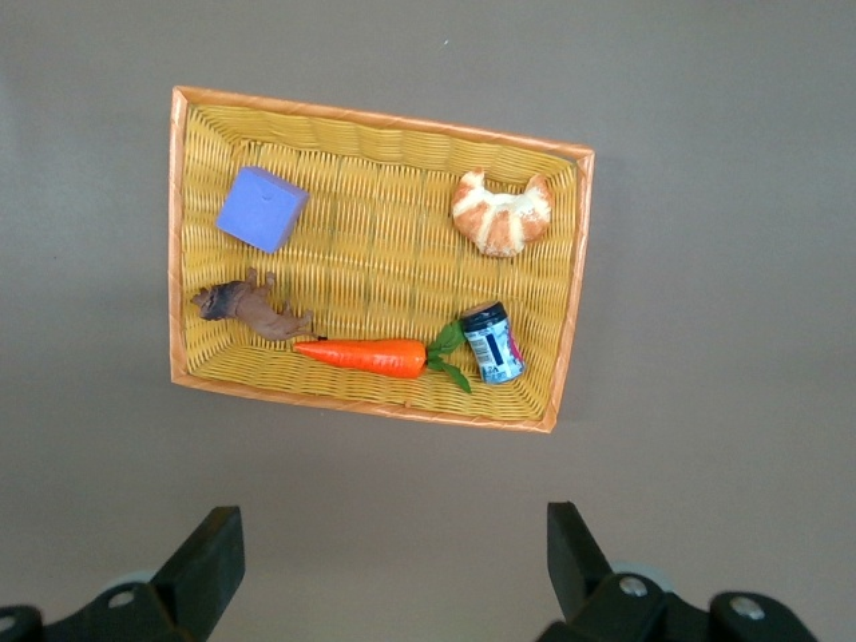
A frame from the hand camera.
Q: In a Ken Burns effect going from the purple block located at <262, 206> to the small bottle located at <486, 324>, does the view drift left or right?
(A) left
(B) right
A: (B)
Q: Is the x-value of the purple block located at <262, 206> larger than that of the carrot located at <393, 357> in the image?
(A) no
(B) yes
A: (A)
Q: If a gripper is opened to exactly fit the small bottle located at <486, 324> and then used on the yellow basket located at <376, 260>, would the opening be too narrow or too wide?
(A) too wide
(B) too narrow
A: (B)
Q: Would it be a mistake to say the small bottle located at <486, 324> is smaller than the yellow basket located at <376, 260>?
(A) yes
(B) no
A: (B)
